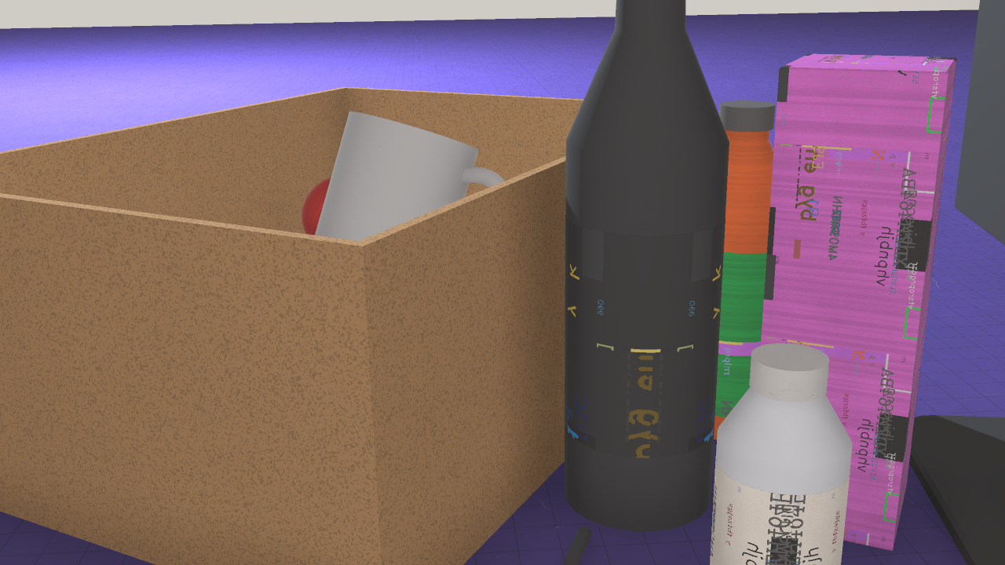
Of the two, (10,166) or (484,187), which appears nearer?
(10,166)

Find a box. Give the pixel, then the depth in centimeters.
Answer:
[860, 250], 44.5 centimeters

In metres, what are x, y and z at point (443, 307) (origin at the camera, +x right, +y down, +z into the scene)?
(-0.025, 0.010, 0.425)

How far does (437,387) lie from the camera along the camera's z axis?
1.410 feet

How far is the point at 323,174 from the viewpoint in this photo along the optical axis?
2.688 ft

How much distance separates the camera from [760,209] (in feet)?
1.802

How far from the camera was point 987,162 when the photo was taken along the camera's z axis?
672 millimetres

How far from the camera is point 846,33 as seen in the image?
3626 millimetres

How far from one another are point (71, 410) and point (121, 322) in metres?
0.065

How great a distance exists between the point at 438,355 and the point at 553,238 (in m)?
0.116

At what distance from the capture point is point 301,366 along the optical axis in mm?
398

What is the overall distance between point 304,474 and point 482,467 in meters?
0.096

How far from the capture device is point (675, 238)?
1.489 ft

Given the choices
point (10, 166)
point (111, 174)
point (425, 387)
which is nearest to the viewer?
point (425, 387)

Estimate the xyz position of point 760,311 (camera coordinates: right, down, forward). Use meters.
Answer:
(0.143, 0.016, 0.565)

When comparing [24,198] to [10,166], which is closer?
[24,198]

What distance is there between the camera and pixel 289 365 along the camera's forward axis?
0.401m

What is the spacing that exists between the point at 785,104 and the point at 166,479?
0.320 metres
